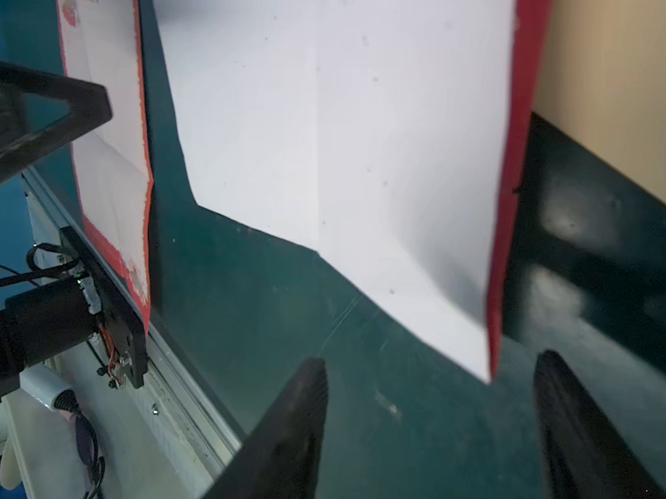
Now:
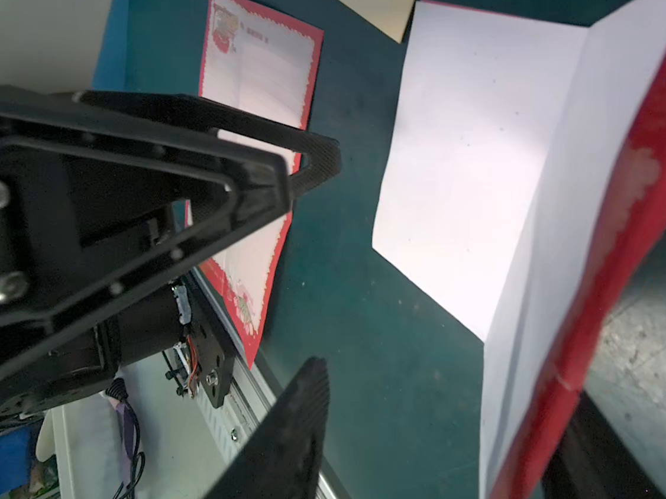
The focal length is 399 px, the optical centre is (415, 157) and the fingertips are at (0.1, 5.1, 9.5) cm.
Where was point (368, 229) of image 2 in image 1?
[187, 182]
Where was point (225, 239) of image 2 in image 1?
out of view
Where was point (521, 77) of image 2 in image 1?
out of view
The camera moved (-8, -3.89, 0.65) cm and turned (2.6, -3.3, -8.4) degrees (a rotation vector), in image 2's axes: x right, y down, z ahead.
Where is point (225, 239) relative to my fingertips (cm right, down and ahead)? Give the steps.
Match in image 1: out of view, so can't triangulate
Estimated depth ≈ 13.4 cm
Right of the camera ≈ -6.4 cm
Down from the camera ≈ 2.6 cm
Offset = (right, down, depth) - fingertips = (-6.4, 2.6, 13.4) - (0.1, 5.1, 9.5) = (-6.5, -2.5, 3.9) cm
Is that point where the fingertips would close? no
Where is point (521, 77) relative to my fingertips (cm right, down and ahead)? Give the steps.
Match in image 1: out of view, so can't triangulate
Estimated depth ≈ 15.9 cm
Right of the camera ≈ 4.2 cm
Down from the camera ≈ -3.0 cm
Offset = (right, down, depth) - fingertips = (4.2, -3.0, 15.9) - (0.1, 5.1, 9.5) = (4.1, -8.1, 6.4) cm
Is that point where the fingertips would close? no
